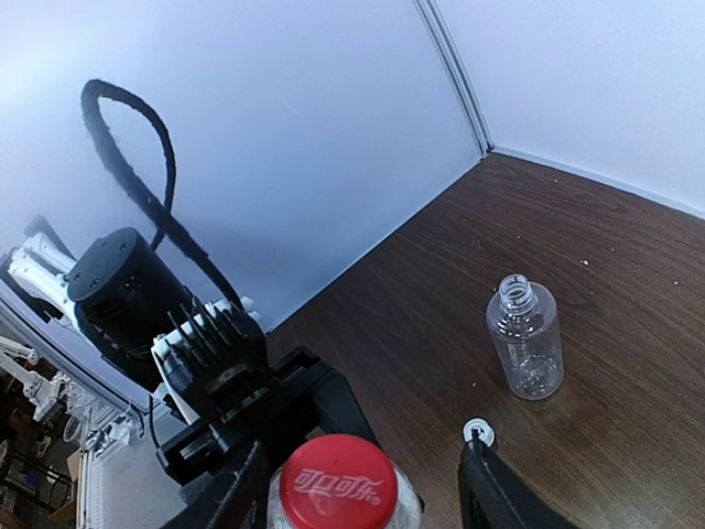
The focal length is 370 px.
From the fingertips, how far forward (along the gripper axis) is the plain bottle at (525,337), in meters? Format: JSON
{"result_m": 0.188}
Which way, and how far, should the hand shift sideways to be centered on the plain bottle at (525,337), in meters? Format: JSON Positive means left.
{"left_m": -0.145}
